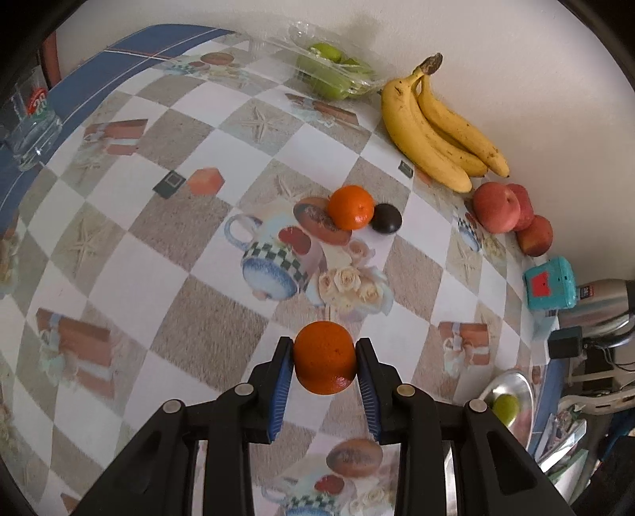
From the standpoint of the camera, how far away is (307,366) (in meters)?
0.103

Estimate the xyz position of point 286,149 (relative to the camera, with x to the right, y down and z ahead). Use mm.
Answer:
(-33, -120, 202)

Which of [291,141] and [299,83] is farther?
[299,83]

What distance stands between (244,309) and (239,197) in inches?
3.48

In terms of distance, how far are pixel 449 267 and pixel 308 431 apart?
0.691ft

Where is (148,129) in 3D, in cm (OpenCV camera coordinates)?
(-16.9, -14.7, 15.8)

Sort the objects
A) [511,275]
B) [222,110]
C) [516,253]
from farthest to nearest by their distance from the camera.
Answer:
[516,253]
[511,275]
[222,110]

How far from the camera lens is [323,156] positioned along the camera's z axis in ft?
0.702

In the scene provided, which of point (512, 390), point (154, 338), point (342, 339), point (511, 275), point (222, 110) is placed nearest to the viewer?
point (342, 339)

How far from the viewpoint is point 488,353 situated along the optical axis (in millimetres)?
236

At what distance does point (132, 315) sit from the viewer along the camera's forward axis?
13.1 cm

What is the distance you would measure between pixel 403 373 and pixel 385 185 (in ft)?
0.595

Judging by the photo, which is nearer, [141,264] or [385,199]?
[141,264]

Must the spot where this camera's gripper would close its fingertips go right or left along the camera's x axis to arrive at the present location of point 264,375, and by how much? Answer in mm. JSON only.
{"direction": "left", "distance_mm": 22}

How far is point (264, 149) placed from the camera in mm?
195

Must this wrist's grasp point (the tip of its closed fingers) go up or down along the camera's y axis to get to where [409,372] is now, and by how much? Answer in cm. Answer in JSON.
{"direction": "down", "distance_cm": 4.7}

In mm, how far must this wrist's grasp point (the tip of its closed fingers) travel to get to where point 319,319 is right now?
48

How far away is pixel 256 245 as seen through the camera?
17.5 cm

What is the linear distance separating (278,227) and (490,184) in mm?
288

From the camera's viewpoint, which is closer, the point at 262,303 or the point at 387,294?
the point at 262,303

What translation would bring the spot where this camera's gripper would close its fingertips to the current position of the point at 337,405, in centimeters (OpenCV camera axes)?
(1.2, 6.0, 3.6)

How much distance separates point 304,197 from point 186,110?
0.160m

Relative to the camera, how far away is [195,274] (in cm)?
15.5

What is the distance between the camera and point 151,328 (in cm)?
13.5

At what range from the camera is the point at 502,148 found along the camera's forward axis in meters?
0.284

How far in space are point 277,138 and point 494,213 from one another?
278mm

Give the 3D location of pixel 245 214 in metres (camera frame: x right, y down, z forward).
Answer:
(-0.059, -0.050, 0.177)
